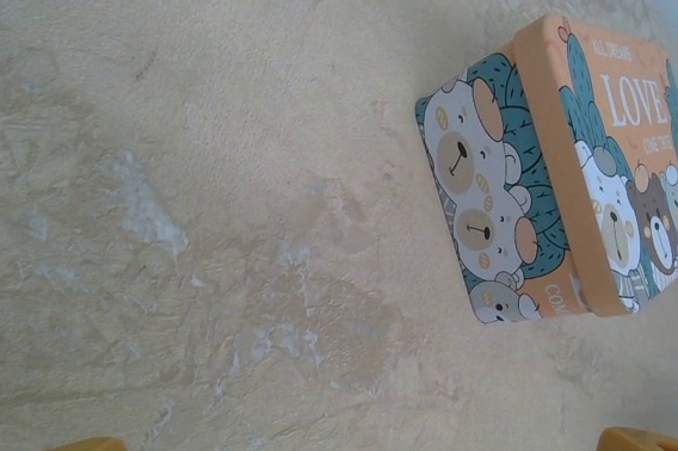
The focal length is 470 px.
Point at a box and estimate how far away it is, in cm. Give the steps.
Location: (561, 148)
Opposite edges: (524, 28), (608, 313)
Size in the image = √((608 - 524)² + (313 - 28)²) = 297 px
Real size ≈ 12.1 cm
Depth = focal length · real size / size in the image = 470 · 12.1 / 297 = 19.1 cm
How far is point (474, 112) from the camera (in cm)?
21.3
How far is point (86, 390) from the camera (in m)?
0.128
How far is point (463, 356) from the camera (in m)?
0.232
